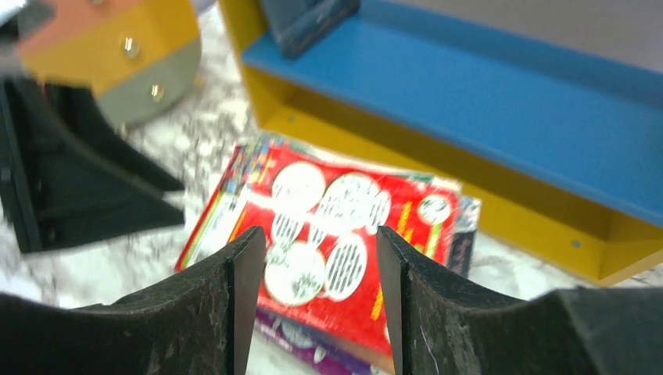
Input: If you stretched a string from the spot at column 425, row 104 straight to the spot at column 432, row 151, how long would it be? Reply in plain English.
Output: The spot at column 432, row 151 lies at a distance from the spot at column 425, row 104 of about 14.0 cm.
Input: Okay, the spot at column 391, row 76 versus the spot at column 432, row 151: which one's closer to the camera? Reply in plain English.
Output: For the spot at column 391, row 76 versus the spot at column 432, row 151, closer to the camera is the spot at column 391, row 76.
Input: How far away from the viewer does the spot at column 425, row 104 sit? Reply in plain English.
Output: Seen from the camera, the spot at column 425, row 104 lies at a depth of 36.4 cm.
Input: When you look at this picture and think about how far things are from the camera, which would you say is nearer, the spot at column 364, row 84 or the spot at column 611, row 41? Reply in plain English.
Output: From the camera's viewpoint, the closer of the spot at column 364, row 84 and the spot at column 611, row 41 is the spot at column 364, row 84.
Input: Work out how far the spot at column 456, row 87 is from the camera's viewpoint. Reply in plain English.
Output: The spot at column 456, row 87 appears at a camera distance of 37.6 cm.
